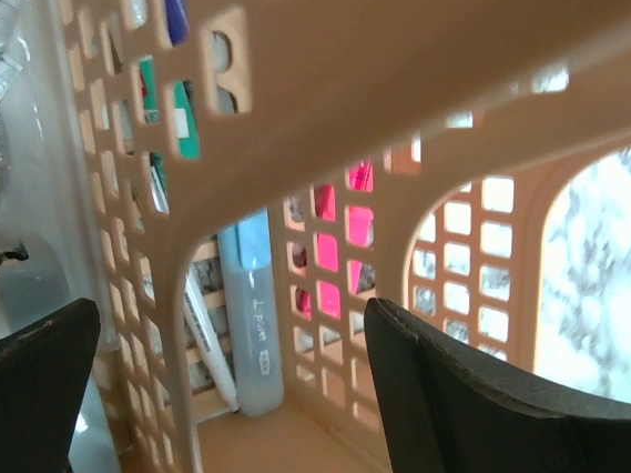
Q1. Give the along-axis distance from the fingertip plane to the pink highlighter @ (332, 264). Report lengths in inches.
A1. 2.1 in forward.

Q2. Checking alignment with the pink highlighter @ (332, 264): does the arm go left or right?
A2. Right, I think.

